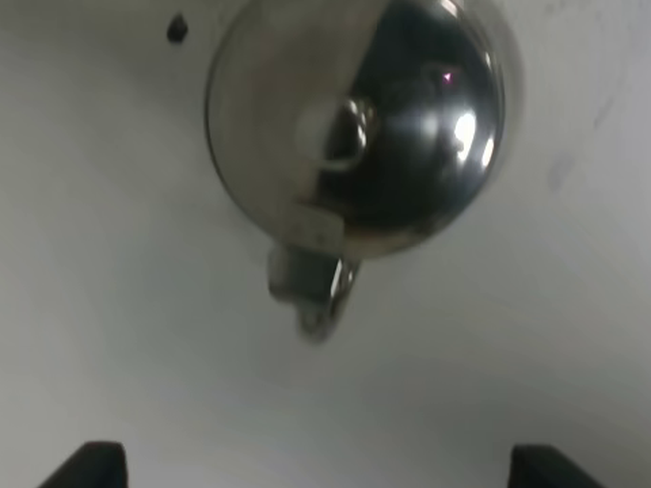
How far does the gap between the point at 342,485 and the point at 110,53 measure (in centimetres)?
19.2

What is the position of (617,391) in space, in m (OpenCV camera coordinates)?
(0.107, 0.054, 0.306)

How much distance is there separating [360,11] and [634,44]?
12.7 cm

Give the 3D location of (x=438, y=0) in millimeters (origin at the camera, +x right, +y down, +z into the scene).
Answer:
(26, -56, 193)

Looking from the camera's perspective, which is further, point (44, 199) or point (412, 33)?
point (44, 199)

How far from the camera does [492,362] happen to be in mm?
310

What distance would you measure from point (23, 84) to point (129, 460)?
0.524ft

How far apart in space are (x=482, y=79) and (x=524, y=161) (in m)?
0.10

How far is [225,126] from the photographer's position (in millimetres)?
199

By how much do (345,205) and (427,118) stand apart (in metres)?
0.03

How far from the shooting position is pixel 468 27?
19.5cm

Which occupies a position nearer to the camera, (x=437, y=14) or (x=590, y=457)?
(x=437, y=14)

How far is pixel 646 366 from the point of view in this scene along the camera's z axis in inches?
11.91

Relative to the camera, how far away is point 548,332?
0.30 m

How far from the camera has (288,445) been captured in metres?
0.33

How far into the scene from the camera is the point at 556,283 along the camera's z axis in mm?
299

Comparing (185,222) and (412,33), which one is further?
(185,222)

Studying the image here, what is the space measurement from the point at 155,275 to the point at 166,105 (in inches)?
2.63

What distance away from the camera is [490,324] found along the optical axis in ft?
1.00

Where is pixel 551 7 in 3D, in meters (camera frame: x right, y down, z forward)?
(0.073, -0.077, 0.275)

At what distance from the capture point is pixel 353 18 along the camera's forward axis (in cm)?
18.8
